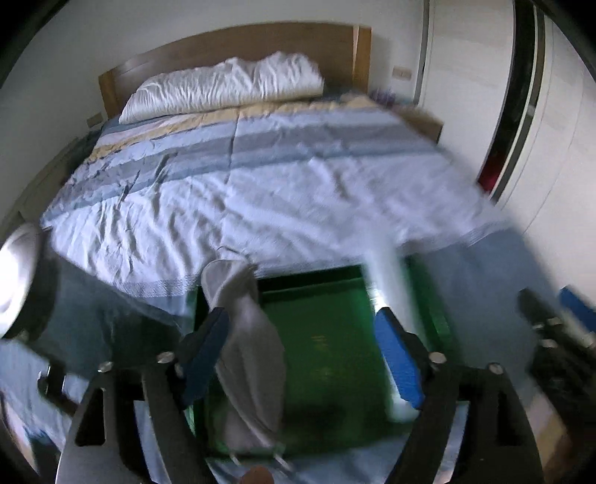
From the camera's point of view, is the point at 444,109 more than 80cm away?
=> Yes
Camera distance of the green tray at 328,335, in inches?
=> About 10.5in.
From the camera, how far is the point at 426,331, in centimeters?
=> Estimated at 24.6cm.
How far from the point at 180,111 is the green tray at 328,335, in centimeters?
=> Somewhere around 117.2cm.
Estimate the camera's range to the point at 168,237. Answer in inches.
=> It's about 14.9in away.
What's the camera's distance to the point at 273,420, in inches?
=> Approximately 7.4in.
